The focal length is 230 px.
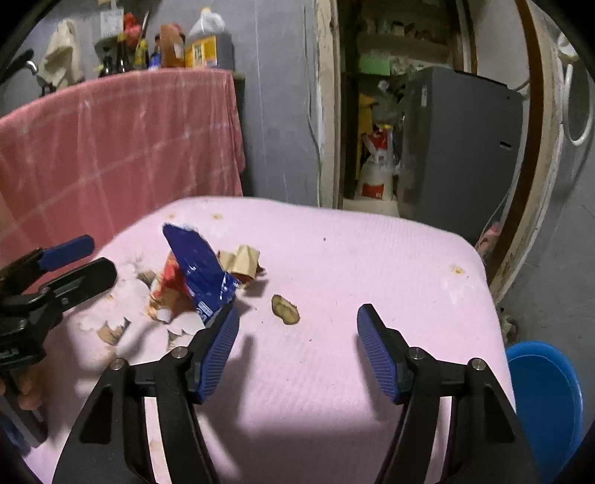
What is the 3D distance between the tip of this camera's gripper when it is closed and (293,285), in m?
0.051

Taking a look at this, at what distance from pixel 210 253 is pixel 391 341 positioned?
14.2 cm

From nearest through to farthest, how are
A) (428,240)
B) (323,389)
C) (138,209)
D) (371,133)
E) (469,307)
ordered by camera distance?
1. (323,389)
2. (469,307)
3. (428,240)
4. (138,209)
5. (371,133)

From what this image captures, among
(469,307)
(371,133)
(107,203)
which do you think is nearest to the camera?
(469,307)

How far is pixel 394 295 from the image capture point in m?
0.161

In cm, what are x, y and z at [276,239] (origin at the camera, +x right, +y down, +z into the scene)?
(-2.0, -0.9, 23.4)

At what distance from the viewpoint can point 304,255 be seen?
0.210 m

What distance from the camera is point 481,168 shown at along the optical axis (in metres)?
0.697

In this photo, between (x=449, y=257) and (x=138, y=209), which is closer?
(x=449, y=257)

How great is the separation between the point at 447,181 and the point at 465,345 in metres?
0.934

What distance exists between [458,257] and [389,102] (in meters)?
1.440

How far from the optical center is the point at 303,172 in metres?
0.630

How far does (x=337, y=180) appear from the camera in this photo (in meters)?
0.656

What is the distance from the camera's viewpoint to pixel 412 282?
170 mm

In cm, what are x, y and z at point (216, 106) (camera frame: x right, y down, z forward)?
(-17.8, -32.2, 42.4)

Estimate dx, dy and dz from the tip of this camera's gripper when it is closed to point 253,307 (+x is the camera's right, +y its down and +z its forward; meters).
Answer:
(-0.032, 0.007, 0.033)

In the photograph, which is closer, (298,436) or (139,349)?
(298,436)

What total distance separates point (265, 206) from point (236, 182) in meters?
0.318

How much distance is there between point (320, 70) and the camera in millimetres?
450

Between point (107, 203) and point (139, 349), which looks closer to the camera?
point (139, 349)

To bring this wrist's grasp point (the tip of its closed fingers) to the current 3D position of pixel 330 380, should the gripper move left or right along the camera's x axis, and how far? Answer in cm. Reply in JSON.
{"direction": "right", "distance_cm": 1.8}

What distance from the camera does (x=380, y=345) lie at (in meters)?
0.080

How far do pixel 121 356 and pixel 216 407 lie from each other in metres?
0.080

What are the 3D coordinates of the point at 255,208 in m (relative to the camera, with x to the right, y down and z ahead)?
(-0.052, -0.052, 0.292)

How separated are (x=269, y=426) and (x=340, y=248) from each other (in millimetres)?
164

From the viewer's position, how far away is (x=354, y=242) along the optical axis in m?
0.221

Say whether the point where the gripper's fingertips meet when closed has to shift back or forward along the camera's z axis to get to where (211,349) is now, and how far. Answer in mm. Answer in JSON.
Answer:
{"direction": "back", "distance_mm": 53}
